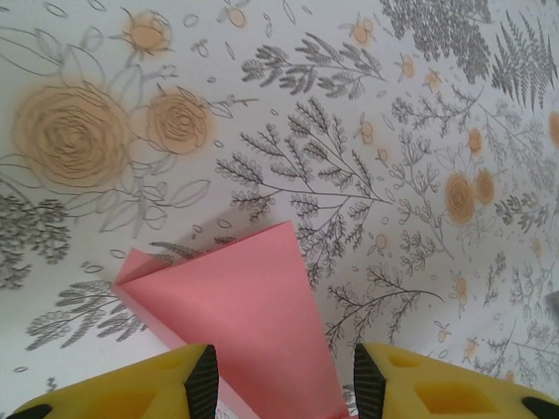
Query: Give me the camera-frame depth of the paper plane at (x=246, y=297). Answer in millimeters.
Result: About 173 millimeters.
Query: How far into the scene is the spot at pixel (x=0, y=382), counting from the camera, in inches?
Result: About 4.9 inches.
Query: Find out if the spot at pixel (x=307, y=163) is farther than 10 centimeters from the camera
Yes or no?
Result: Yes.
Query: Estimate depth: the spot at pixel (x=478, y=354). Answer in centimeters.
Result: About 29.1 centimeters.
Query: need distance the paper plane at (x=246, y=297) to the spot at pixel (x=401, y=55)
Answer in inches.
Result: About 7.8 inches.
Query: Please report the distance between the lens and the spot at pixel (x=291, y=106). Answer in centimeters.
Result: About 20.6 centimeters.
